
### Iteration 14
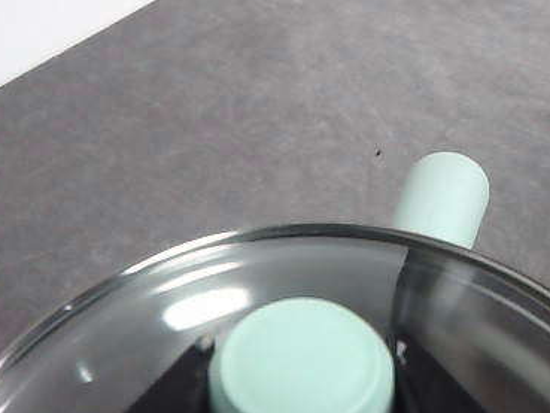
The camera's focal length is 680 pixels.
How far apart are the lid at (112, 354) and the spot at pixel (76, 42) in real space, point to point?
about 46.6cm

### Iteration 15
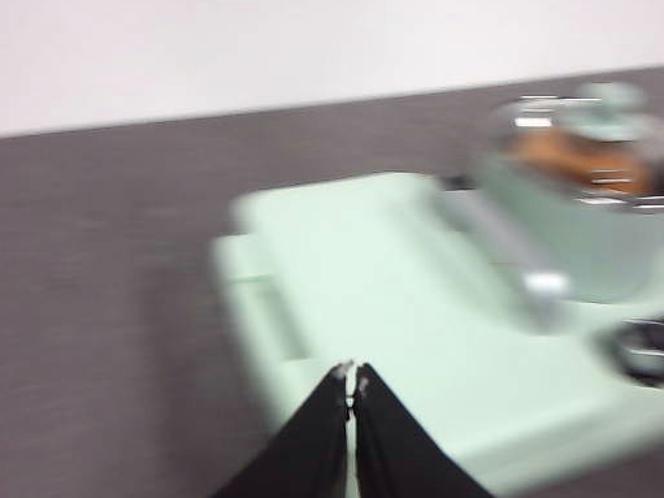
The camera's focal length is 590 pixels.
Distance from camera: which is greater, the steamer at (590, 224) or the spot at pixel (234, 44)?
the spot at pixel (234, 44)
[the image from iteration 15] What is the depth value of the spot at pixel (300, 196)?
about 45.7cm
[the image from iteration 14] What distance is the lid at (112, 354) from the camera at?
about 17.7cm
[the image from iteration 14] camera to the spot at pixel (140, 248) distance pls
about 39.7cm
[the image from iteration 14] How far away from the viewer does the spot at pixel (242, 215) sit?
about 41.5cm
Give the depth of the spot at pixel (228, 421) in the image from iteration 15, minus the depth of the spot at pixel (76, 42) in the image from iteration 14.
-18.9cm
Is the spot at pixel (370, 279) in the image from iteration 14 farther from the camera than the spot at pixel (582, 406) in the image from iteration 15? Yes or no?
no
